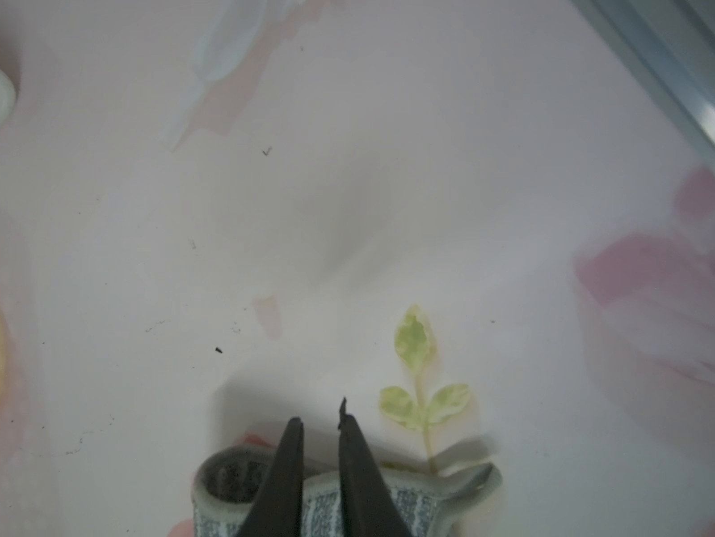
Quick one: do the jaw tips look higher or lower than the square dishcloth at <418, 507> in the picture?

In the picture, the jaw tips appear higher than the square dishcloth at <418, 507>.

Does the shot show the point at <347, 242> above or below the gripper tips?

The point at <347, 242> appears above the gripper tips in the shot.

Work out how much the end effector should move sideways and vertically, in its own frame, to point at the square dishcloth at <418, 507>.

Move the gripper 4.5 centimetres to the right and 6.5 centimetres down.

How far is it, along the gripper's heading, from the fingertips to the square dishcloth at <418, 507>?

Looks like 1.4 centimetres.

